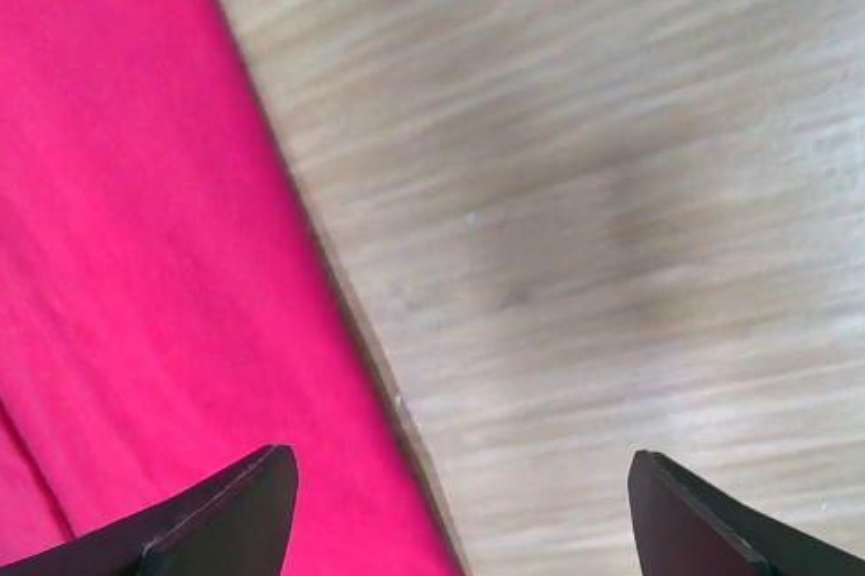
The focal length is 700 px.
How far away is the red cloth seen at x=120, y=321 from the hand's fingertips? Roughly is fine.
0.14 m
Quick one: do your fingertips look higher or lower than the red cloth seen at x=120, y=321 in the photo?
lower
